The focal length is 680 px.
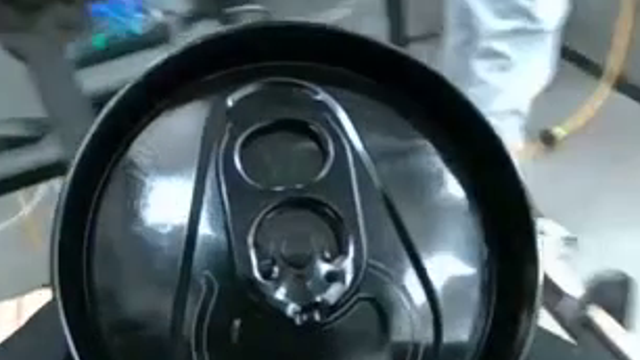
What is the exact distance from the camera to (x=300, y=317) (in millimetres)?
81

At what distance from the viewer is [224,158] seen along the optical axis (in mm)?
85

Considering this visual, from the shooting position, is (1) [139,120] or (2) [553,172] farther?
(2) [553,172]

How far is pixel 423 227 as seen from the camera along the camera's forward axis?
0.287 ft

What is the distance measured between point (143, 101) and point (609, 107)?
264.5 cm

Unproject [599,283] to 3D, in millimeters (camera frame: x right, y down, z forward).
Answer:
(249, 95, 654)

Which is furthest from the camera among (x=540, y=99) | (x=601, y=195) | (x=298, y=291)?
(x=540, y=99)

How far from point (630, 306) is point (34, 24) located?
1.982 ft

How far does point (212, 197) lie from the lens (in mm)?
84

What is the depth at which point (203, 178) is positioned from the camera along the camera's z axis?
3.32 inches

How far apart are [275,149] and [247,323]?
0.87 inches

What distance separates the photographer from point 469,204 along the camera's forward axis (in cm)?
8.9

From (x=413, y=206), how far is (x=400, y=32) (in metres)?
2.79

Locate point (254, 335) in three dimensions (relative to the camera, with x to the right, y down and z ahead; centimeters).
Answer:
(-0.8, 1.9, 8.1)

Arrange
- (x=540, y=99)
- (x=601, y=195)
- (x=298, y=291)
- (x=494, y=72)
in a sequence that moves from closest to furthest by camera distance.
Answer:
1. (x=298, y=291)
2. (x=494, y=72)
3. (x=601, y=195)
4. (x=540, y=99)

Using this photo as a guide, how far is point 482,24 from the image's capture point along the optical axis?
1793 millimetres

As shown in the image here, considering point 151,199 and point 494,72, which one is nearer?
point 151,199

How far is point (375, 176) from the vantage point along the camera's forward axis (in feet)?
0.29

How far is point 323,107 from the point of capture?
87 millimetres

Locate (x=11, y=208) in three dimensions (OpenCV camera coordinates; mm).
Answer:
(-1217, 111, 2524)

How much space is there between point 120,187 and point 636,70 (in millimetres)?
2900

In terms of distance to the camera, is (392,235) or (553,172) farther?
(553,172)

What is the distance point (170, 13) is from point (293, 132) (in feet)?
3.35
